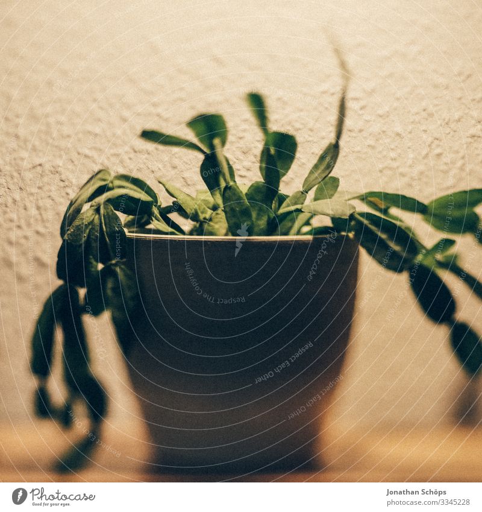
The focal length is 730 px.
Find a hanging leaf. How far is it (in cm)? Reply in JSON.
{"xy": [85, 197], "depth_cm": 40.7}
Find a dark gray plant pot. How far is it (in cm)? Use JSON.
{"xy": [240, 347], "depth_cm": 40.1}
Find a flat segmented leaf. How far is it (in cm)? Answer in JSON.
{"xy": [393, 201], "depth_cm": 41.3}
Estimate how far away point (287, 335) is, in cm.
40.3
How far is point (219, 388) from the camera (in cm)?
41.2
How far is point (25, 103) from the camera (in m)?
0.47
